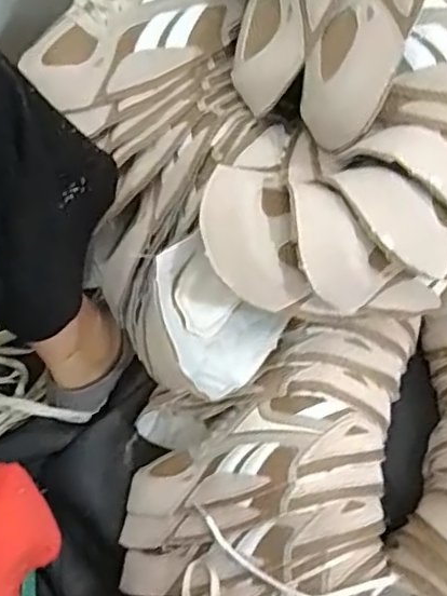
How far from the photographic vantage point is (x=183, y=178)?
51.1 cm

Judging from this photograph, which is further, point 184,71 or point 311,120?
point 184,71

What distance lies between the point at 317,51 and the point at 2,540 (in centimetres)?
42.3

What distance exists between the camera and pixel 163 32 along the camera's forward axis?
0.53 m

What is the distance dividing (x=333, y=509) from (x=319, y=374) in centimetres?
11.0

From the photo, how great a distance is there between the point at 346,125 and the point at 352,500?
0.989 feet

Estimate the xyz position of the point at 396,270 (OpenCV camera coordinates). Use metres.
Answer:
(0.131, -0.021, 0.471)

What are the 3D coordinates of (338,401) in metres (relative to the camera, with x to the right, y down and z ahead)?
(0.098, 0.088, 0.531)

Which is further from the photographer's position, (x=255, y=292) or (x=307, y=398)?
(x=307, y=398)

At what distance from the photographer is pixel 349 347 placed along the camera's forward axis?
0.54 meters

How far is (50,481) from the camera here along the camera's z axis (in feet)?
2.03

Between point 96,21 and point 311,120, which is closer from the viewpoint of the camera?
point 311,120

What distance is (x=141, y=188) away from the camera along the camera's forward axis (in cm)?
53.0

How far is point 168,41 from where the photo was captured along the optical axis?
532 mm

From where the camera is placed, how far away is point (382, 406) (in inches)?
21.88

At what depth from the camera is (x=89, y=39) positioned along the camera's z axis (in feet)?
1.74

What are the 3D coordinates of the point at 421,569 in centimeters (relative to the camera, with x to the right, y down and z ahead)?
(16.5, 22.7, 52.3)

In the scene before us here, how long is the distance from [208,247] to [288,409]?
182 millimetres

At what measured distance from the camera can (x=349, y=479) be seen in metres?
0.51

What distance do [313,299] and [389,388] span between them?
0.15 metres

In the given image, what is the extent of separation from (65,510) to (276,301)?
1.101 ft
